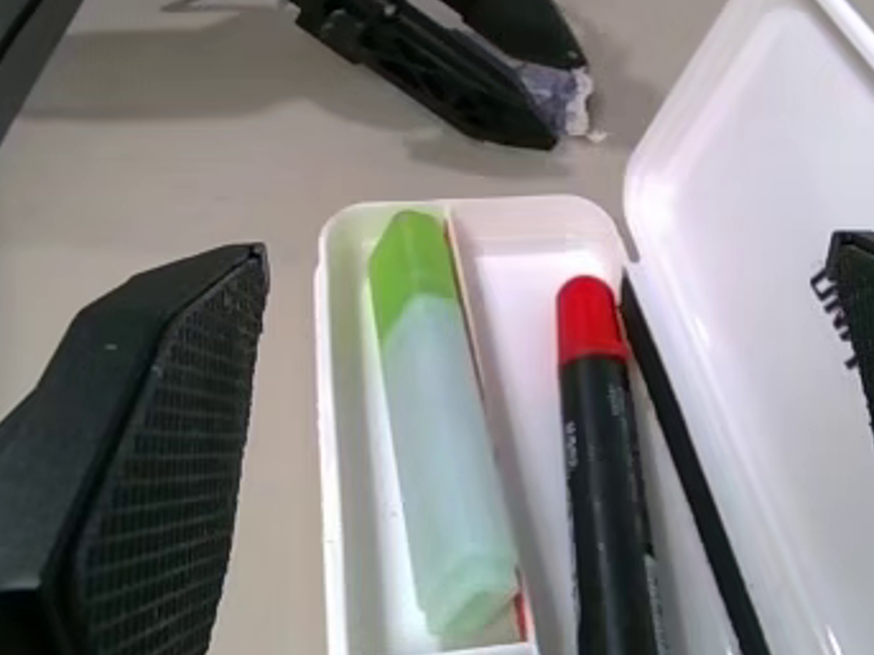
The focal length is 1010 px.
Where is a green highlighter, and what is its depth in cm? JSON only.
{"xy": [465, 559], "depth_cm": 20.3}
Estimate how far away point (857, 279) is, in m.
0.100
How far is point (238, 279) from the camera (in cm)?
9.6
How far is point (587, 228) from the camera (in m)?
0.303
